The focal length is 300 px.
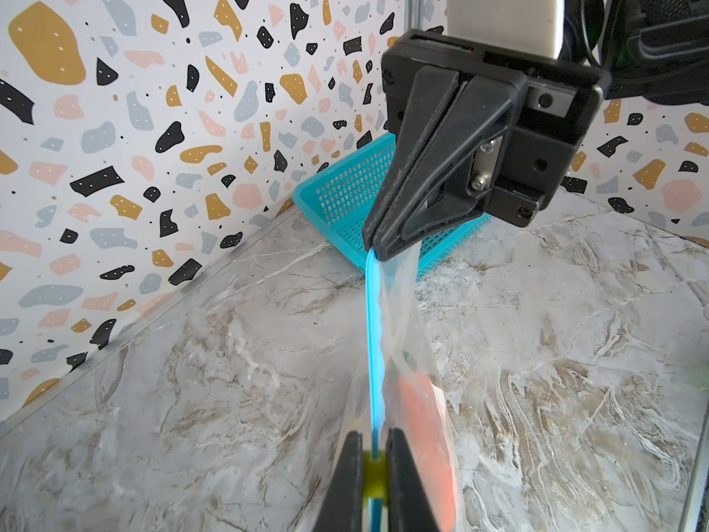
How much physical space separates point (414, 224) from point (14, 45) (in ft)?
1.502

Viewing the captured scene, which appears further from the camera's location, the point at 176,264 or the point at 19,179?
the point at 176,264

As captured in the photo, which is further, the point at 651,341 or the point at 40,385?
the point at 40,385

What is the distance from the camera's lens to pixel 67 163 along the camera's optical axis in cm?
39.9

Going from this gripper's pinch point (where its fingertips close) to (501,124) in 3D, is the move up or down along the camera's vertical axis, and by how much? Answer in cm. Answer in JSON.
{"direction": "up", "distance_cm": 11.2}

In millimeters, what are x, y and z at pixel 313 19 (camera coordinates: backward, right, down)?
(-543, -69, -397)

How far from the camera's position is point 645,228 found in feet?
1.741

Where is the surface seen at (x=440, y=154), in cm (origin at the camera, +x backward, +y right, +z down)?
(-12.4, 3.6, -4.3)

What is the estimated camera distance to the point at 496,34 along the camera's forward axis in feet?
0.453

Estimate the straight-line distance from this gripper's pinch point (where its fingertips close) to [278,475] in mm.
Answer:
350

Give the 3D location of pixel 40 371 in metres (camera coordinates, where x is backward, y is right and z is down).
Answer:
(-0.474, -0.474, 0.149)

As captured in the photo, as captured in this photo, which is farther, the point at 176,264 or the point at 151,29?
the point at 176,264

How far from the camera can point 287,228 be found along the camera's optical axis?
2.040ft

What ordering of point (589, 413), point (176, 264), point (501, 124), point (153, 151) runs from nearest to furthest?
point (501, 124) → point (589, 413) → point (153, 151) → point (176, 264)

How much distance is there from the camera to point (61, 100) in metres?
0.374

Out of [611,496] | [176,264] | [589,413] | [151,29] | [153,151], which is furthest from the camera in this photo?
[176,264]

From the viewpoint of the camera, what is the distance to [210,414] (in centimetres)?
42.3

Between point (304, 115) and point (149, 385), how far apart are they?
0.516m

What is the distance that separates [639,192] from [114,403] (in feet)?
3.239

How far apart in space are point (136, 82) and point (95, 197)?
154mm

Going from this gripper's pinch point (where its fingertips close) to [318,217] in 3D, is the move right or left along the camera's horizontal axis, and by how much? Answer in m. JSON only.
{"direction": "left", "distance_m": 0.059}

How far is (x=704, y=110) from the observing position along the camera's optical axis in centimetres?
46.3

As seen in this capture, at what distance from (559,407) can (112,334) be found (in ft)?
2.308

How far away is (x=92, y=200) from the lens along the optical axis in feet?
1.419

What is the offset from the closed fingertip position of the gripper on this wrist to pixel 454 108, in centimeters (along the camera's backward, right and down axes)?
(-3.6, 3.8, -11.7)

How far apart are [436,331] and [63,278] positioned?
0.544 metres

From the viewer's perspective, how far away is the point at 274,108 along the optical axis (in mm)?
565
